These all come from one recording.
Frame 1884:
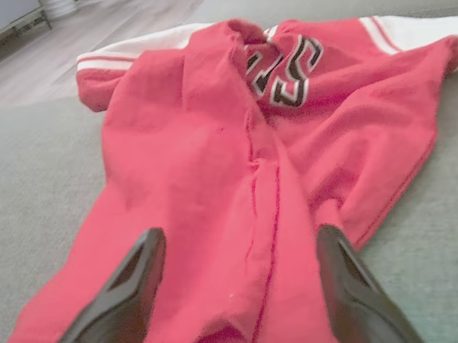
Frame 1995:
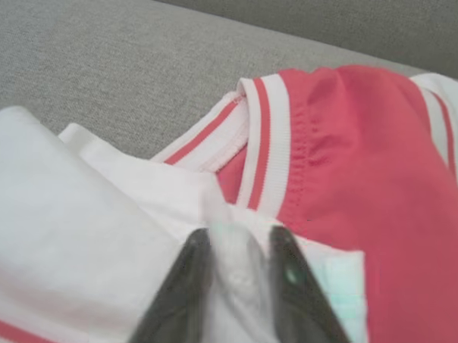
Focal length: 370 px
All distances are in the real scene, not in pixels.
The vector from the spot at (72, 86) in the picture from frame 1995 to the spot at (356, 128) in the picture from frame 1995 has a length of 12.2 cm.
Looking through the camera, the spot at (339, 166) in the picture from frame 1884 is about 18.1 cm away.
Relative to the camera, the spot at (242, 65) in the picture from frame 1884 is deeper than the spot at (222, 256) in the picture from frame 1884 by 7.9 cm.
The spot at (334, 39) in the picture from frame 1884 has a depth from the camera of 31.0 cm.
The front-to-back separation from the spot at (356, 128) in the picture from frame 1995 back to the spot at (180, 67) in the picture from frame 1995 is 5.2 cm.
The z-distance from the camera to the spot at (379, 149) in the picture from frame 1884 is 18.2 cm.
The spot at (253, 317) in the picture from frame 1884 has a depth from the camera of 11.0 cm.
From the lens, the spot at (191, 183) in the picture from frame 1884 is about 17.6 cm away.
